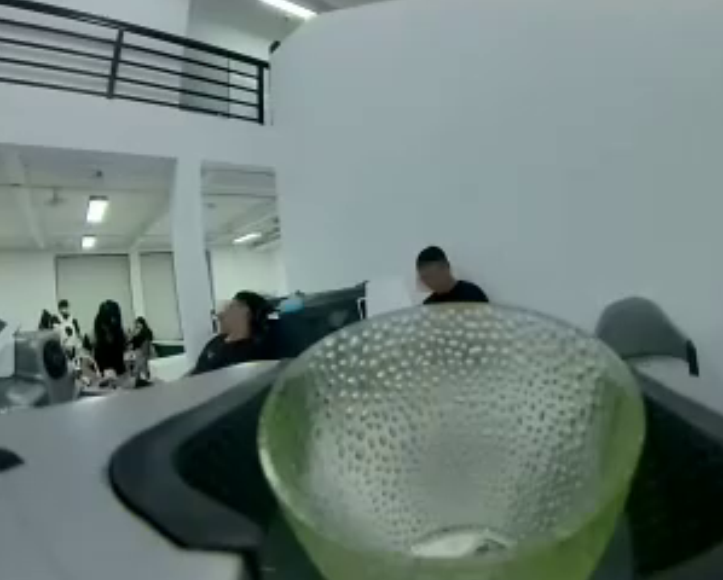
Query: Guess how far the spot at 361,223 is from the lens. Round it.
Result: 9 feet.
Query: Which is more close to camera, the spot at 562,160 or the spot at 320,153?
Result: The spot at 562,160.
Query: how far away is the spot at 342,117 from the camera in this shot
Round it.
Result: 9 feet.
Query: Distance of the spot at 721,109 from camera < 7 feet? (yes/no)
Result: Yes.
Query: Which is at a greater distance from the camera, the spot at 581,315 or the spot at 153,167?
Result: The spot at 153,167.
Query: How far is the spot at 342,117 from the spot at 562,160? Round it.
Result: 6 feet.
